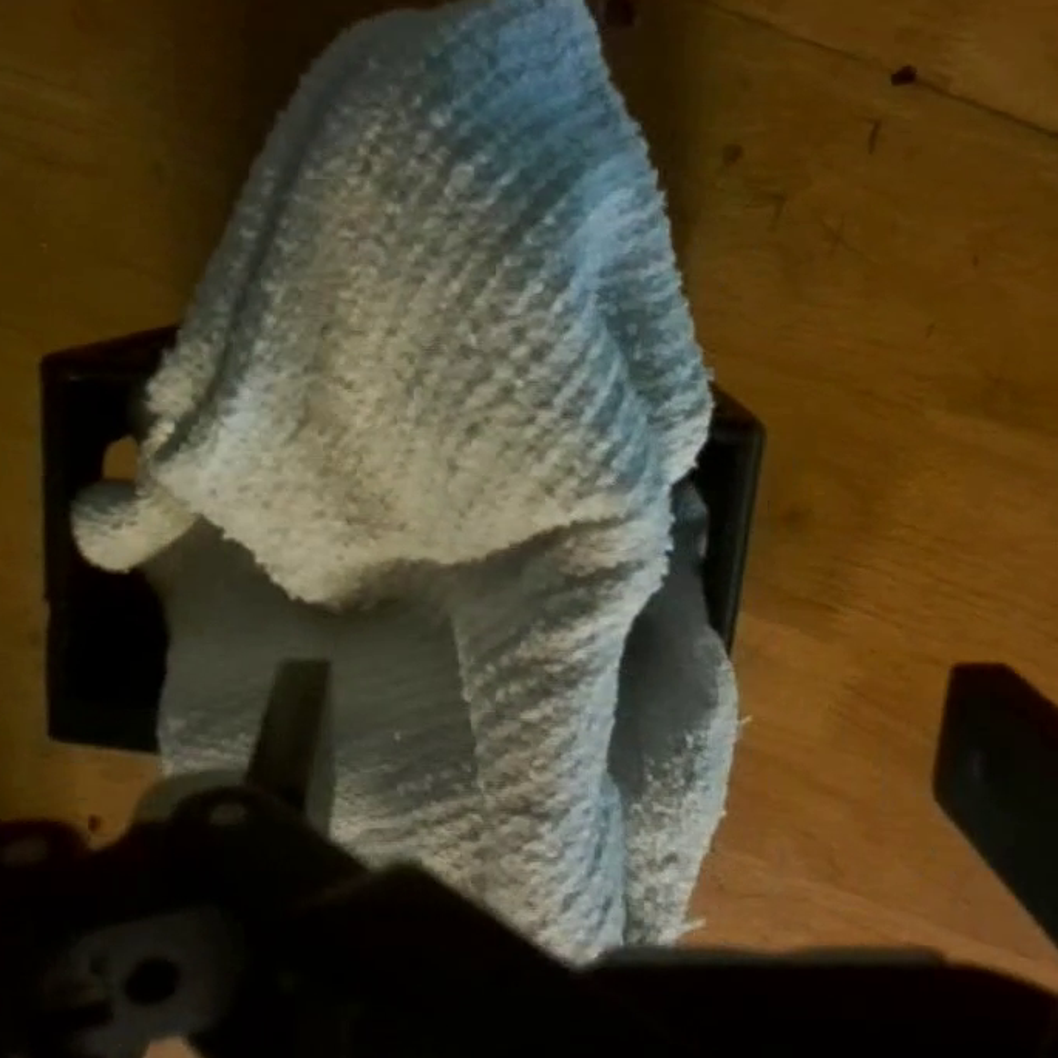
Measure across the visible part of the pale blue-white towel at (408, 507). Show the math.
True size: about 11.4 cm
Endpoints: (148, 571), (708, 434)
Apparent size = sqrt((708 - 148)^2 + (571 - 434)^2) = 577 px
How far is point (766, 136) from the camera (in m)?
0.306
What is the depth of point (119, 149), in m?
0.326
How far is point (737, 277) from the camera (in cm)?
31.8
